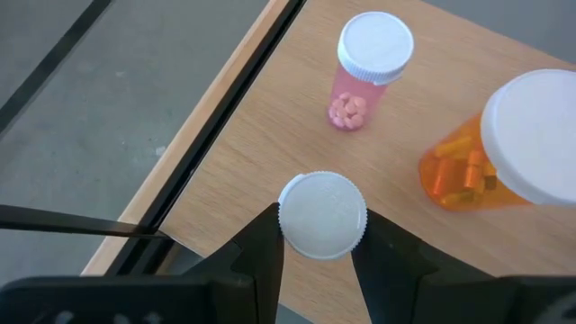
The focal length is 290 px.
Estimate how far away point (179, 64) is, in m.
0.851
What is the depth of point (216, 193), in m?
0.153
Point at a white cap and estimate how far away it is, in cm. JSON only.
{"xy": [322, 214], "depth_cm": 8.6}
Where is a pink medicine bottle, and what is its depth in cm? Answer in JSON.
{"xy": [376, 40], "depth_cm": 10.3}
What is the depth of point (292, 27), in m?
0.177
